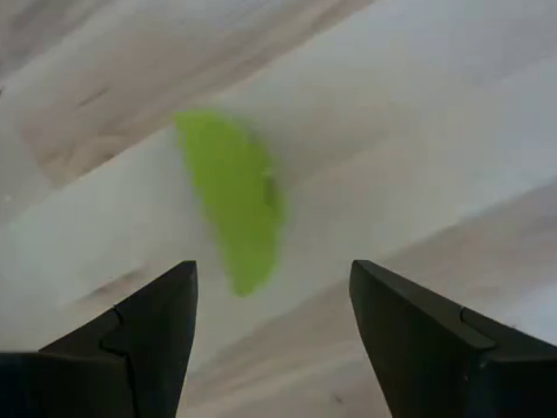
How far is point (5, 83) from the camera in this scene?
12.8 cm

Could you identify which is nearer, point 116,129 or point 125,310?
point 125,310

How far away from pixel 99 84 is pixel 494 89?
5.59 inches

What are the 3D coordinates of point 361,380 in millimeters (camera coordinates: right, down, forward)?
(39, 81, 180)

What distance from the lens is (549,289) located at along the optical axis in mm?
169

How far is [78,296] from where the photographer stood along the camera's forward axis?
15.7cm

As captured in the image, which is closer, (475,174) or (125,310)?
(125,310)

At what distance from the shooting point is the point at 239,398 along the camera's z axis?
0.589ft

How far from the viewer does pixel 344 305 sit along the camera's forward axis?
0.166 metres

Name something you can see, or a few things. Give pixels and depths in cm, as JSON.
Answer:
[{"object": "blurred lime-green plastic brick", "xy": [233, 199], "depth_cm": 14.8}]

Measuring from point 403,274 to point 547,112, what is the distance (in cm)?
7.9

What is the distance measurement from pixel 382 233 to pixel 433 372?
0.088m

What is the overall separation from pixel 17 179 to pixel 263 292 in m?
0.110

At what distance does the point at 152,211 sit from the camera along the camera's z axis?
0.147 meters

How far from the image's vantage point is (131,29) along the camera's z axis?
0.126 metres

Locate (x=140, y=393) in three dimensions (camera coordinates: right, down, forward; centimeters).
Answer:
(-2.3, 3.1, 6.1)

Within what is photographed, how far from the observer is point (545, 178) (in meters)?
0.152
